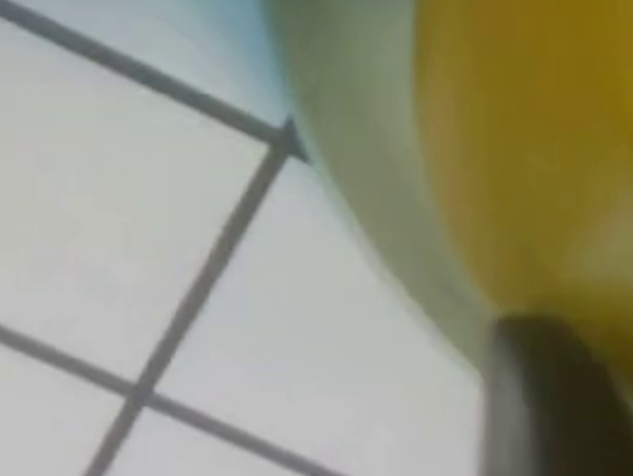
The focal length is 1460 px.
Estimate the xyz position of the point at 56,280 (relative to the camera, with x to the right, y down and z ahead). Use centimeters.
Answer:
(-3.4, 0.6, 18.9)

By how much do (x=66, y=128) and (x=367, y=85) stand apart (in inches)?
1.53

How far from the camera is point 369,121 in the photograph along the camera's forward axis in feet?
0.56

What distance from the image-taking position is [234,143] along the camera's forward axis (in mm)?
183

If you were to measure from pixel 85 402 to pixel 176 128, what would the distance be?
0.04 meters

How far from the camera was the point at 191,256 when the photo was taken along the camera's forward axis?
0.19m

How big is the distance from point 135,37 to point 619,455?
98 millimetres

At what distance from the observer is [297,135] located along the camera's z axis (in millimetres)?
183

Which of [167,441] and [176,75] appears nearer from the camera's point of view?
[176,75]

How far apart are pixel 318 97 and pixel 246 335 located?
0.04m

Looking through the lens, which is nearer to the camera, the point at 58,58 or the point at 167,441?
the point at 58,58

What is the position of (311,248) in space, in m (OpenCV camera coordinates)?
(-0.001, 0.001, 0.190)

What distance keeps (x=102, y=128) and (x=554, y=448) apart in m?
0.10

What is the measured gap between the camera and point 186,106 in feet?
0.59

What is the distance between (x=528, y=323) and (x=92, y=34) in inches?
3.11

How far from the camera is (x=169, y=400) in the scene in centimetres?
19.8

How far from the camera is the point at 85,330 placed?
19.2cm

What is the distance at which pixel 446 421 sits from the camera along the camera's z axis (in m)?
0.20

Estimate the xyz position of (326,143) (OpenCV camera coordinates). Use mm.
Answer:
(1, -12, 177)

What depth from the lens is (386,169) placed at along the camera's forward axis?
0.570ft
